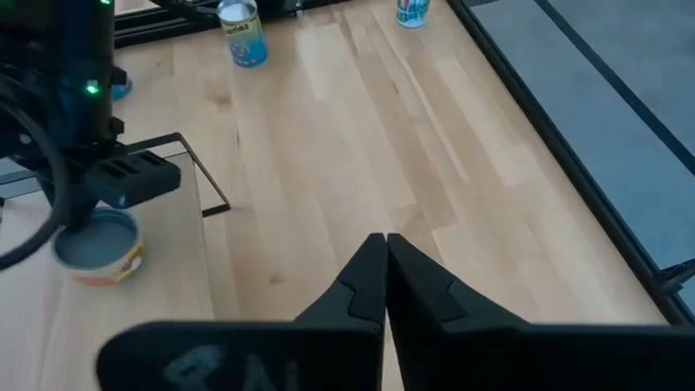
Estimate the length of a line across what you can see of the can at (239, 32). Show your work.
Actual span: about 6.1 cm
Opposite edges: (226, 36), (261, 27)
Span in the image = sqrt((261 - 226)^2 + (36 - 27)^2) = 36 px
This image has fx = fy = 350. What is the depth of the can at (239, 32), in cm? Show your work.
Distance from the camera = focal length * actual span / span in the image = 350 * 6.1 / 36 = 59.3 cm
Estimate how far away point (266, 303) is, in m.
0.465
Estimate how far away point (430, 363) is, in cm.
6.4
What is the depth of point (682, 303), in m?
0.440
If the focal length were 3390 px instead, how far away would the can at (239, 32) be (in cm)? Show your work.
Distance from the camera = focal length * actual span / span in the image = 3390 * 6.1 / 36 = 574.4 cm
